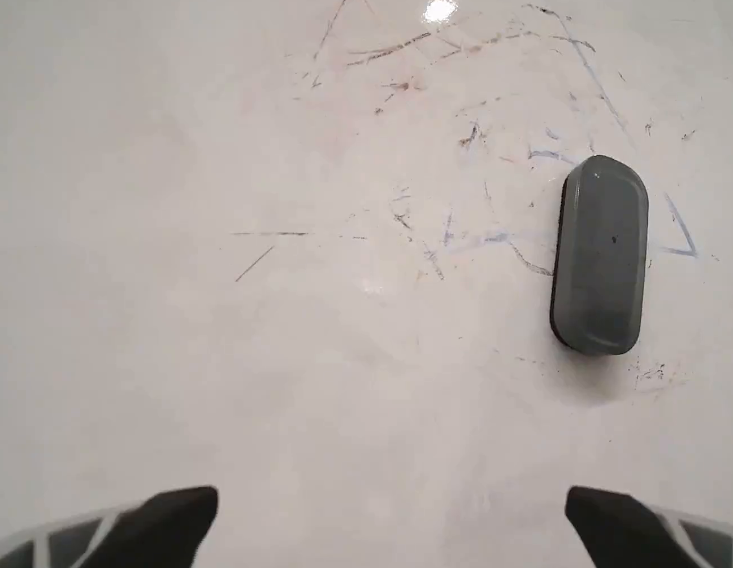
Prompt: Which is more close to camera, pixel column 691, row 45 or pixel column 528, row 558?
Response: Pixel column 528, row 558

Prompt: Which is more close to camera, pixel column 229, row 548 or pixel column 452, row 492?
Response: Pixel column 229, row 548

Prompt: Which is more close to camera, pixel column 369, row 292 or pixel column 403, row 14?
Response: Pixel column 369, row 292

